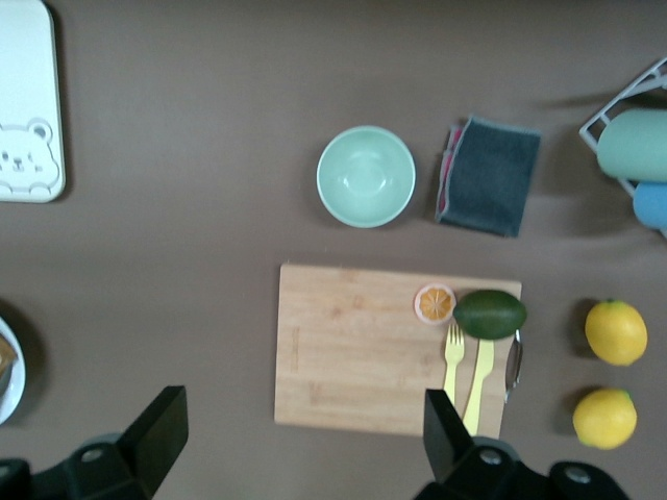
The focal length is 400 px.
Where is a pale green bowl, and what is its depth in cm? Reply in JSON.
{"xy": [367, 164], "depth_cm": 52.3}
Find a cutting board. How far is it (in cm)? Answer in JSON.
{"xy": [357, 359], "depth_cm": 56.9}
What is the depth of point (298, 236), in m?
0.56
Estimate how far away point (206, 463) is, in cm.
62.3
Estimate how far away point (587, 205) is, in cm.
53.5
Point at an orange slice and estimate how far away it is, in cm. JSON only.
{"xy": [434, 299], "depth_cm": 54.6}
